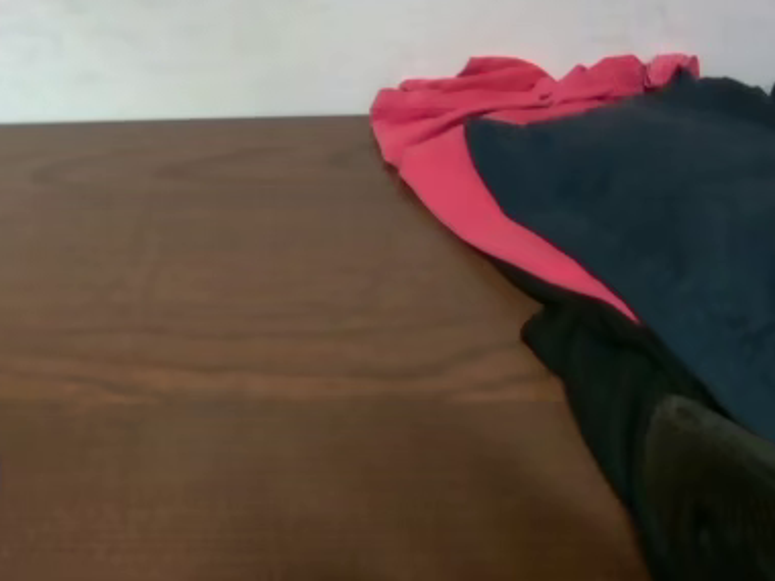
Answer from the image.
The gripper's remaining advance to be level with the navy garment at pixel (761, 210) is 0.272 metres.
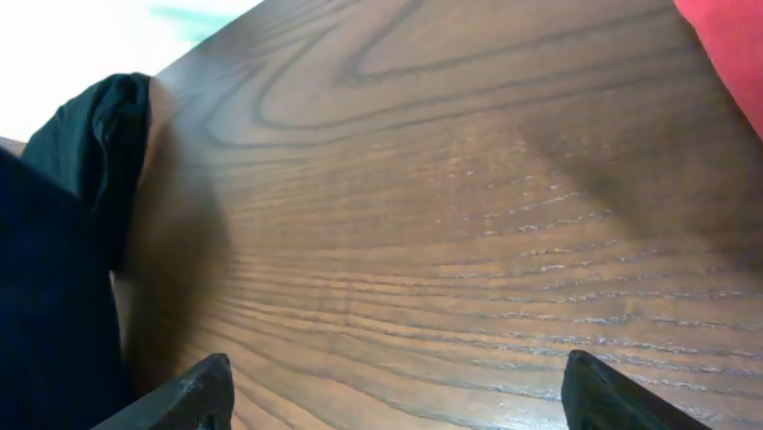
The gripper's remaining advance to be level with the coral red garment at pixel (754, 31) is 0.074 metres.
